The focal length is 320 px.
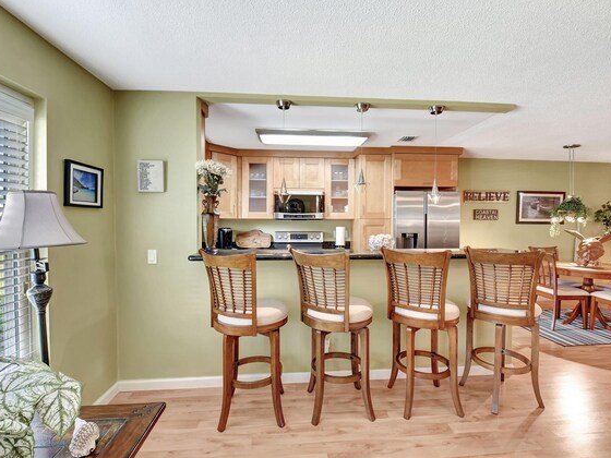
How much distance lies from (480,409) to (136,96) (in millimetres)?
3464

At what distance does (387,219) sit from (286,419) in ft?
10.1

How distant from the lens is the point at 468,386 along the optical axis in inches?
99.2

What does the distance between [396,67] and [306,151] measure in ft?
9.10

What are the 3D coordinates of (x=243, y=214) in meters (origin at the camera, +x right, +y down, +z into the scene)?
(-0.91, -0.22, 4.77)

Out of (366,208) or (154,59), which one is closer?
(154,59)

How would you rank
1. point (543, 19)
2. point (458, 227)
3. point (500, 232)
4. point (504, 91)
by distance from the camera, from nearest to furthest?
point (543, 19) < point (504, 91) < point (458, 227) < point (500, 232)

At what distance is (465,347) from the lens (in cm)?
267

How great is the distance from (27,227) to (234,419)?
5.56ft

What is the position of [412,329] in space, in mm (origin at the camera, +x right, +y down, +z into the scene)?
(718, 672, 2092)

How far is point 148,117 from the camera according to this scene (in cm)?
255

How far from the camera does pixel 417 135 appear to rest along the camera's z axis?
3.85 meters

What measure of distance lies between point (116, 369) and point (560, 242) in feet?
21.5

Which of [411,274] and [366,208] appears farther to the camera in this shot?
[366,208]

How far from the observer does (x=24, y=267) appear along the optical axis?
70.2 inches

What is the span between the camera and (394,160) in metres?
4.47

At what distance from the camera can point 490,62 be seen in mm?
1973

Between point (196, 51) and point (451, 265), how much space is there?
7.93ft

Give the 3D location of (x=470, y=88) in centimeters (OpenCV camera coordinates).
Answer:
(127, -107, 238)

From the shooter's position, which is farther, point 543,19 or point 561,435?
point 561,435

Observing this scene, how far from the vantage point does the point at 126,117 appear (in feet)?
8.35

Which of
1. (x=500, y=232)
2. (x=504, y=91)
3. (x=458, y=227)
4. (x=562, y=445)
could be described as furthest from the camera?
(x=500, y=232)

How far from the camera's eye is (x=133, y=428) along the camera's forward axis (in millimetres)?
1095
